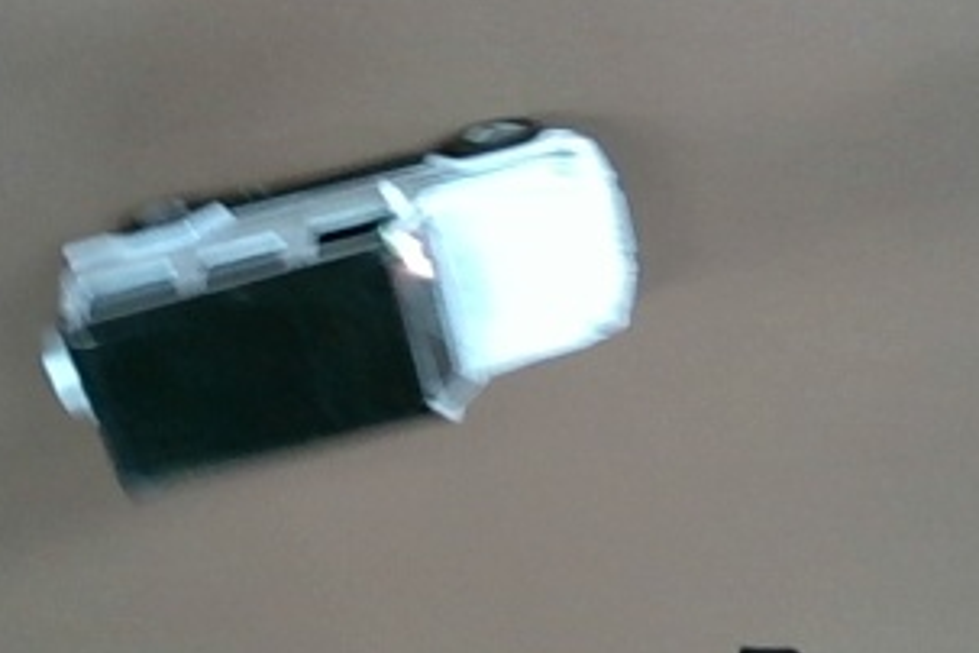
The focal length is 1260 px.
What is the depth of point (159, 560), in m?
0.332
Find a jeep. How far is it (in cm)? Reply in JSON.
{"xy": [347, 324], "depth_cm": 26.4}
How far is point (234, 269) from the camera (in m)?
0.264
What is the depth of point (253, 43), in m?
0.289
